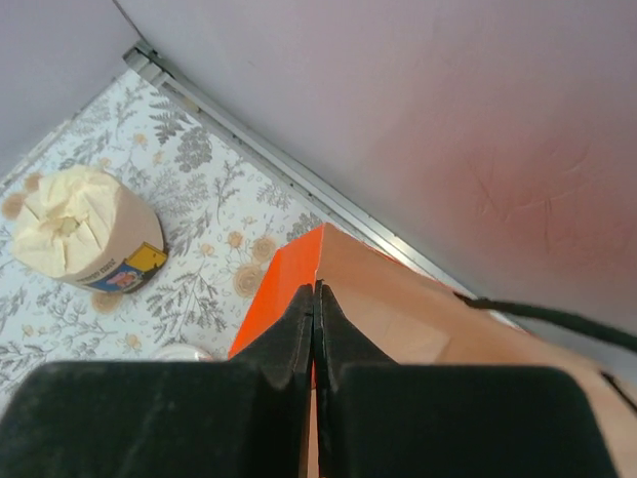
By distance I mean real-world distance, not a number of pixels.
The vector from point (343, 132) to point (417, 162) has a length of 8.5 cm.
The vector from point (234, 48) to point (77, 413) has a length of 40.5 cm.
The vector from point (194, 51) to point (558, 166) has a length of 42.6 cm.
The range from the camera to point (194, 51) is 47.7 cm.
